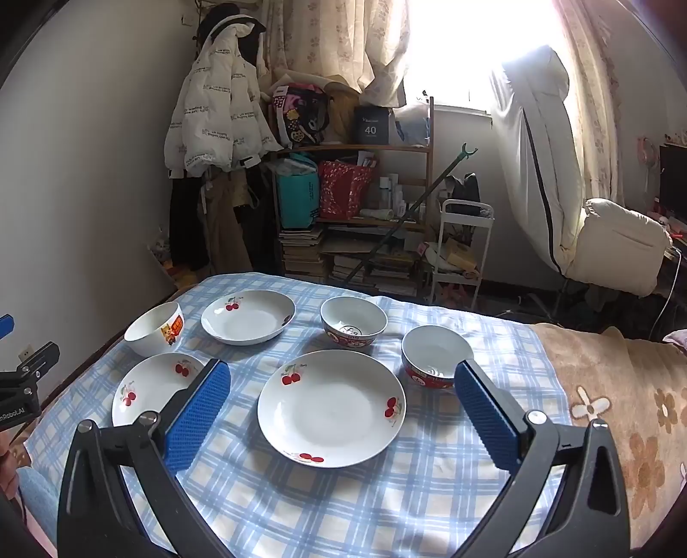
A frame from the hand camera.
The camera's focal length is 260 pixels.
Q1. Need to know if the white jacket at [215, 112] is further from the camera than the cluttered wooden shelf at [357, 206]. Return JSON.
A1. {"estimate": false}

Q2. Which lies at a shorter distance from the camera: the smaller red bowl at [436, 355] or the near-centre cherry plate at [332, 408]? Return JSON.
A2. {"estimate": "near-centre cherry plate"}

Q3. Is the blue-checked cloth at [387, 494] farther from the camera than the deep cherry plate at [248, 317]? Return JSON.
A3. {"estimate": false}

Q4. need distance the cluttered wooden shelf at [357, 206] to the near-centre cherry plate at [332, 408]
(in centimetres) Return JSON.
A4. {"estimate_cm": 93.7}

